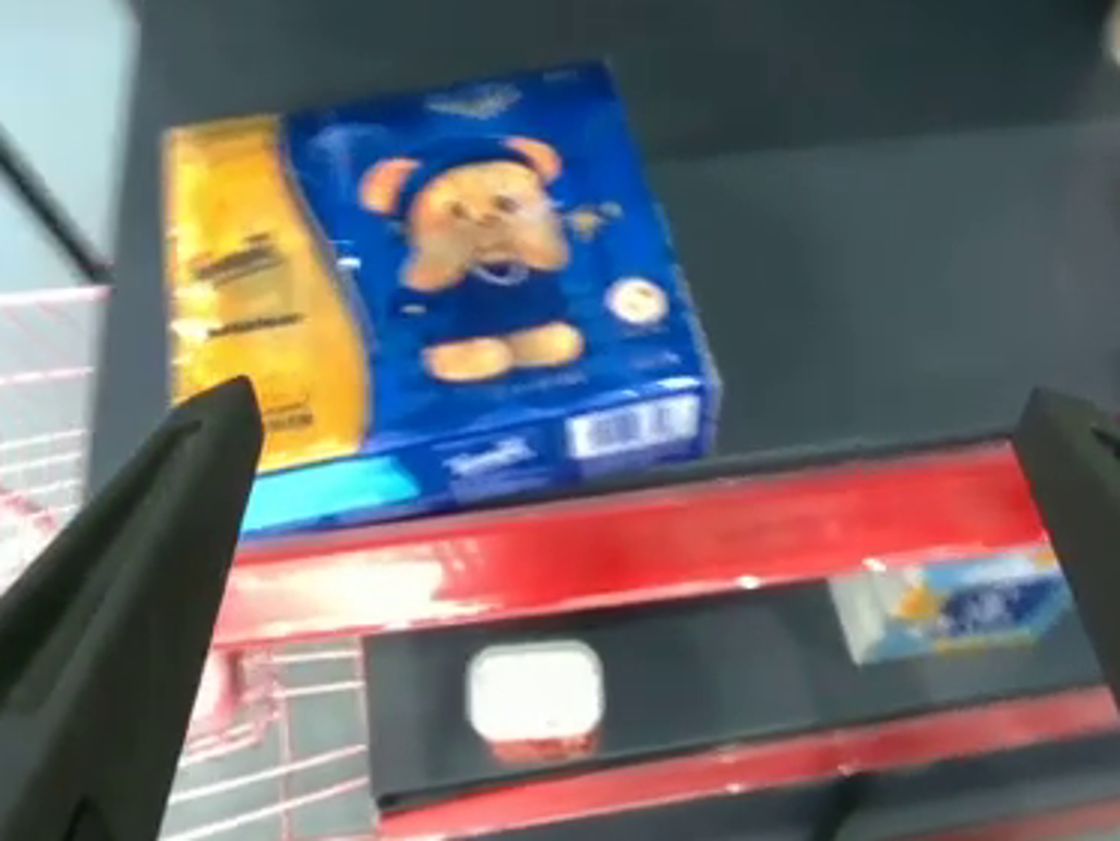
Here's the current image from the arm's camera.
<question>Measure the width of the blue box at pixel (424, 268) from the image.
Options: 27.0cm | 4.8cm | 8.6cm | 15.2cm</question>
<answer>15.2cm</answer>
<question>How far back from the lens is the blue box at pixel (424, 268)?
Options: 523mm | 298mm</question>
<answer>298mm</answer>
